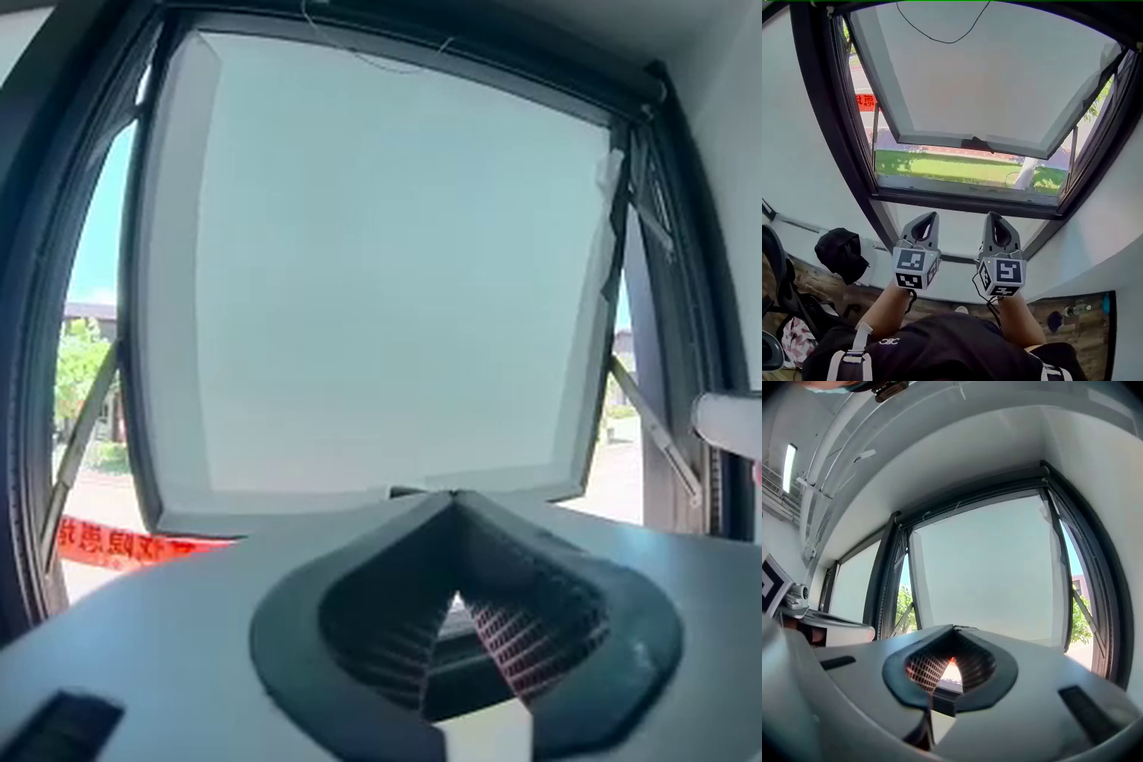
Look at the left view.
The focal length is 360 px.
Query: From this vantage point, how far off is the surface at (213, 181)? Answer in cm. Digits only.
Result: 45.0
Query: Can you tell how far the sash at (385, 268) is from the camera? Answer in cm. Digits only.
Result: 52.5
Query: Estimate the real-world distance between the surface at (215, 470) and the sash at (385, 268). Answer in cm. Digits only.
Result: 41.3
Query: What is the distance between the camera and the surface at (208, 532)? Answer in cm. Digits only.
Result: 56.8
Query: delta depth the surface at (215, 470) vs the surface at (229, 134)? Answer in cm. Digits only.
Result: 14.4
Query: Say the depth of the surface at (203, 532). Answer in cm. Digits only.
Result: 56.5
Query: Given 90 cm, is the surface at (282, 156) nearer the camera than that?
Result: Yes
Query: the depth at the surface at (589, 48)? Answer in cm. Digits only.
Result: 34.9
